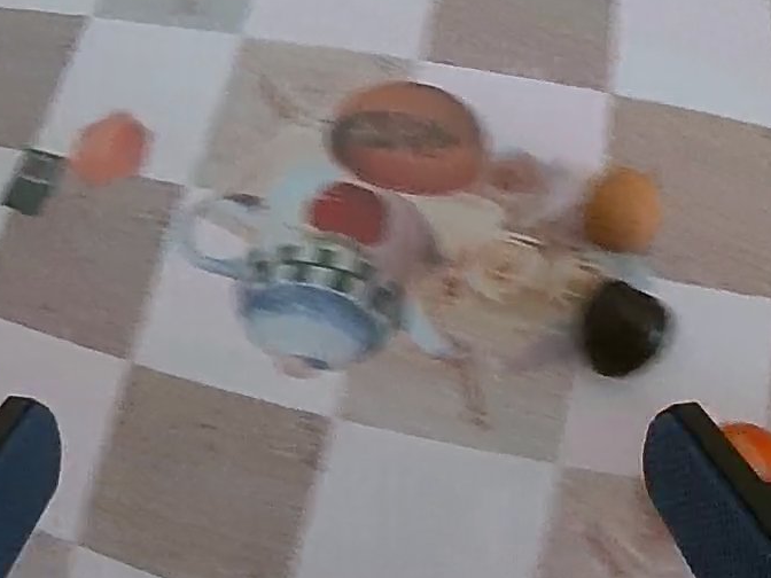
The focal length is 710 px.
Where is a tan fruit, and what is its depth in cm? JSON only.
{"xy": [622, 207], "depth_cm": 19.6}
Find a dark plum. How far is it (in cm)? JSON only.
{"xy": [624, 330], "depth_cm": 18.3}
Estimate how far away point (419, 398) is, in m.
0.201
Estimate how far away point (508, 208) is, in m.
0.221
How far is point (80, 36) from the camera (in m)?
0.266
